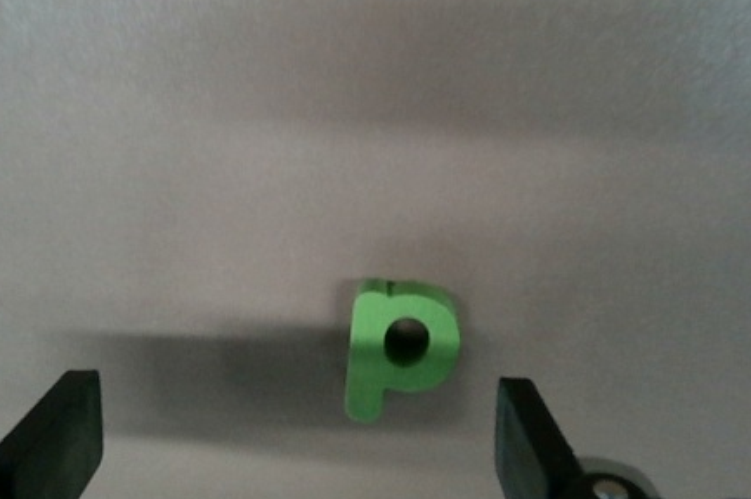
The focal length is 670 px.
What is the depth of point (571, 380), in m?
0.154
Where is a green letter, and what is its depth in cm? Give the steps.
Pixel: (403, 345)
Endpoints: (350, 348), (454, 358)
Size in pixels = sqrt((454 - 350)^2 + (358 - 348)^2) = 104 px
True size: about 2.3 cm
Depth = focal length * true size / size in pixels = 670 * 2.3 / 104 = 14.8 cm
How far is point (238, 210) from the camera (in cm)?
14.9
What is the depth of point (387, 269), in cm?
15.1
